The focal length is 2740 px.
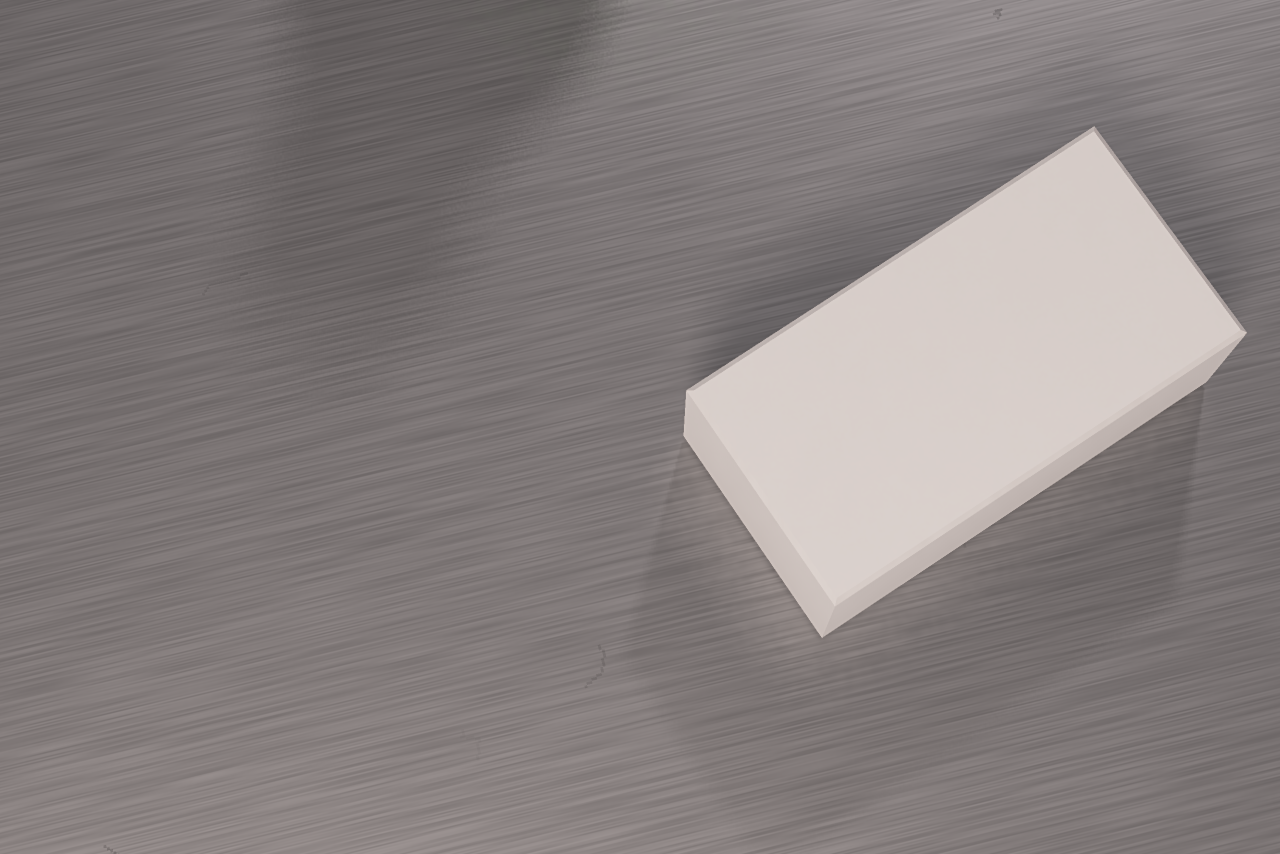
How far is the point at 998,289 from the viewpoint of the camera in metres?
0.409

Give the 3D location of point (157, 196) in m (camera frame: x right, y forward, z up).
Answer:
(-0.079, 0.446, 0.038)

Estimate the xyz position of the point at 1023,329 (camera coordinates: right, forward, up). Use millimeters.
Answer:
(57, 408, 14)

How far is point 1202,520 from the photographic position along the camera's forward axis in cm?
43.4

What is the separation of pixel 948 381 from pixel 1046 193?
0.108 ft

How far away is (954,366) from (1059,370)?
0.016m

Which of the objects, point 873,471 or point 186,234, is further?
point 186,234

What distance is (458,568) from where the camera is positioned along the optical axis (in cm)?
43.3

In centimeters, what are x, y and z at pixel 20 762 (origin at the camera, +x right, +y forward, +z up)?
(-9.6, 42.6, -5.2)

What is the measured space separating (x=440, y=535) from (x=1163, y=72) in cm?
14.1

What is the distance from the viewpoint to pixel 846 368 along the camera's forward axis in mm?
407

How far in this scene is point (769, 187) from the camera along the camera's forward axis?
0.447m

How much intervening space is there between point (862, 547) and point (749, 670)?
3.8 centimetres

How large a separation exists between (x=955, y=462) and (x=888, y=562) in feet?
0.059

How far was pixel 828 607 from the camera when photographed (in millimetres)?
405

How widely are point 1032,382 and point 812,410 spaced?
1.30 inches

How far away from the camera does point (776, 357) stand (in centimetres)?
40.7

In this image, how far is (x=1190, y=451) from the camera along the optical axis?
17.19 inches

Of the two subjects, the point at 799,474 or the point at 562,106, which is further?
the point at 562,106

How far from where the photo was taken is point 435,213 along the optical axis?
44.6 cm

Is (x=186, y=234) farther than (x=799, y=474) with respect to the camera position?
Yes
